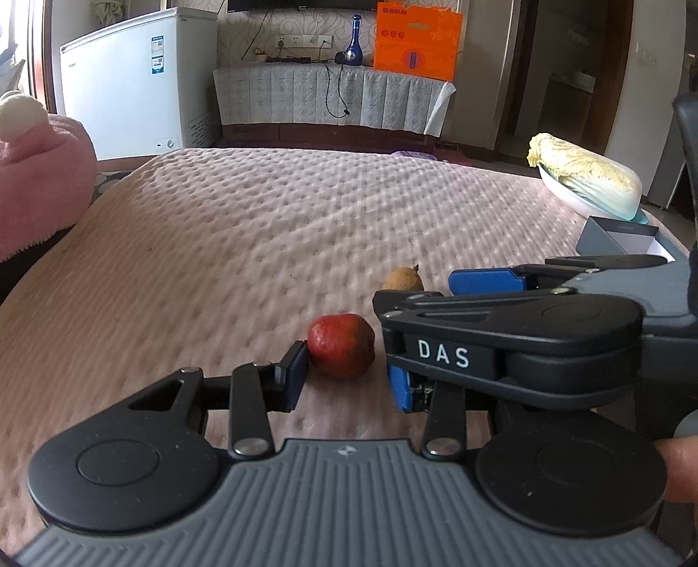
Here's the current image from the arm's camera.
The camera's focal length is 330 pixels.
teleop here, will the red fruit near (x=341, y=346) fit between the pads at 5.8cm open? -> Yes
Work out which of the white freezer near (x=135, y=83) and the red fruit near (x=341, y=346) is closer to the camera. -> It looks like the red fruit is nearer.
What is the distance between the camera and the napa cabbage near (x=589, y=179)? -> Looks like 35.7cm.
